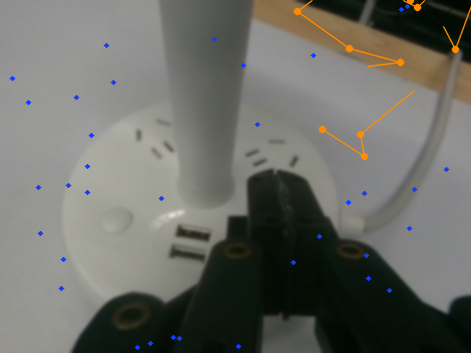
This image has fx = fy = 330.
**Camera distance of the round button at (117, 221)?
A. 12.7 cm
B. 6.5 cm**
A

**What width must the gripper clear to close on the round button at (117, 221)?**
1.2 cm.

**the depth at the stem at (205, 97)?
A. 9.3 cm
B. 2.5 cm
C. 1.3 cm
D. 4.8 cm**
A

